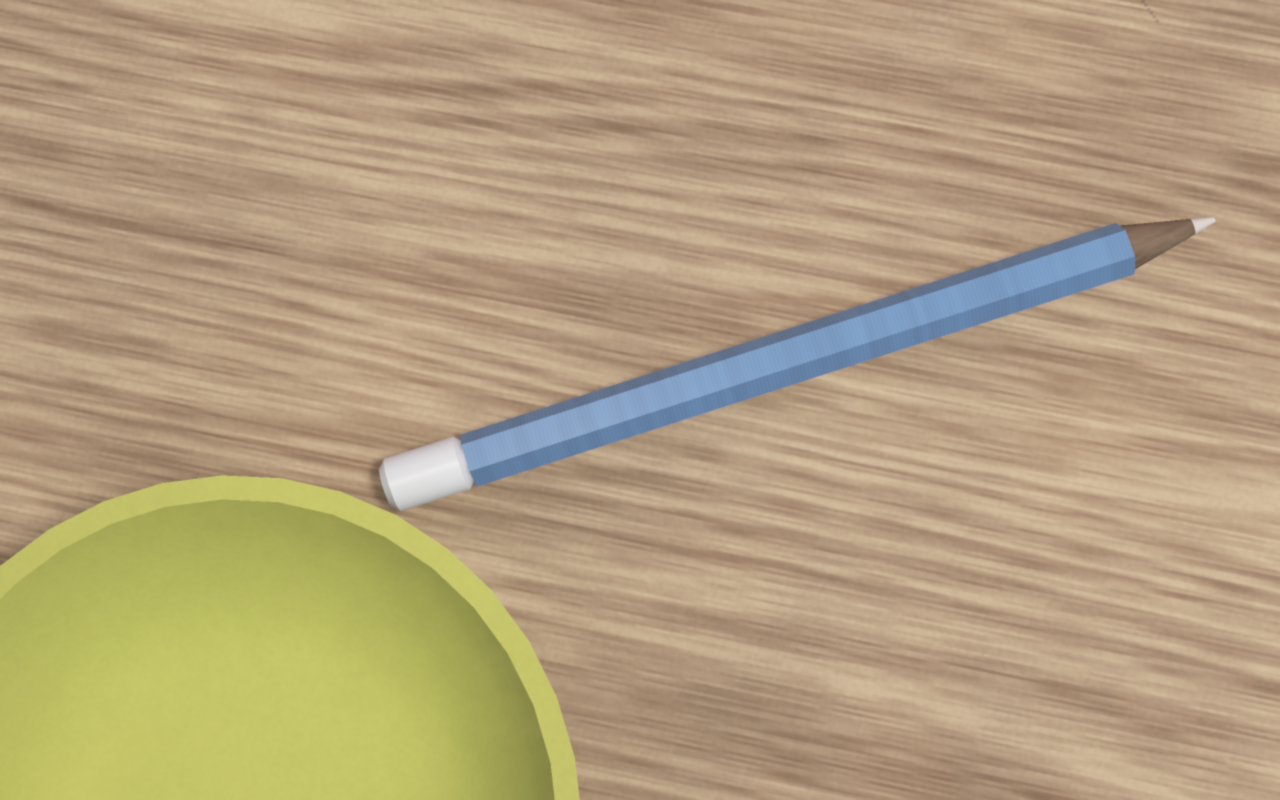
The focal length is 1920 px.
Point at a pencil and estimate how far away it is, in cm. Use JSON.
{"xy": [777, 360], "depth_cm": 25.6}
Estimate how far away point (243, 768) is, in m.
0.255
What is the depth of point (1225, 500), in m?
0.257
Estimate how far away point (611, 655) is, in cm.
25.9
